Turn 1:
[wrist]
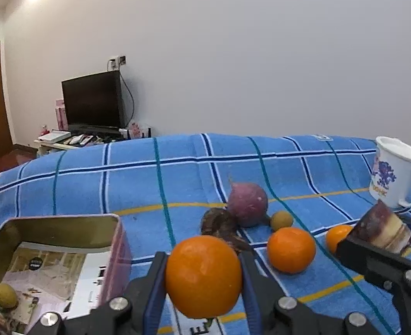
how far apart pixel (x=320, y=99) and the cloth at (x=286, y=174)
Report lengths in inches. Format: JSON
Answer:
{"estimate_in": 39.3}
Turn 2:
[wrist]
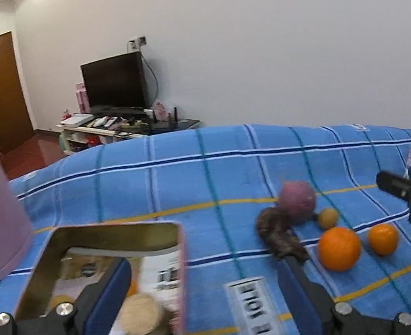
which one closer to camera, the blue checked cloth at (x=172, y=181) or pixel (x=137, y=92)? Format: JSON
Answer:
{"estimate": "blue checked cloth at (x=172, y=181)"}
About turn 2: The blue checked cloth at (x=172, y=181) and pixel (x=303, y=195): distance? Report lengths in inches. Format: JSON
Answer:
{"estimate_in": 6.6}
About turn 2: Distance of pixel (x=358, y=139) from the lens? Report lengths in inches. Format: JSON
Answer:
{"estimate_in": 14.2}
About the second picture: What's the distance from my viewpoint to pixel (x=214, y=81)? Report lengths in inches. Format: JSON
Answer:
{"estimate_in": 57.3}
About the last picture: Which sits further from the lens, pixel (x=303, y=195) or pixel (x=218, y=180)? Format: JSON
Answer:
{"estimate": "pixel (x=218, y=180)"}
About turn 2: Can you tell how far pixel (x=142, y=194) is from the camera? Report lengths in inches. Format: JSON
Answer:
{"estimate_in": 11.8}
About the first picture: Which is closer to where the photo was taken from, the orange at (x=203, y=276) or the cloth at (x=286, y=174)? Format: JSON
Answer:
{"estimate": "orange"}
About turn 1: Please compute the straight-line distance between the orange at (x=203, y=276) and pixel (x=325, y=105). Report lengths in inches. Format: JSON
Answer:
{"estimate_in": 50.6}
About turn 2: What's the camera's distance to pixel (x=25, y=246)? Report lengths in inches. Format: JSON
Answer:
{"estimate_in": 9.6}
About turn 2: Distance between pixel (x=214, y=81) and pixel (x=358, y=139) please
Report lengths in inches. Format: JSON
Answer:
{"estimate_in": 48.1}
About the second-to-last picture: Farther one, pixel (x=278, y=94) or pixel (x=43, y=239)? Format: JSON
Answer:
{"estimate": "pixel (x=278, y=94)"}
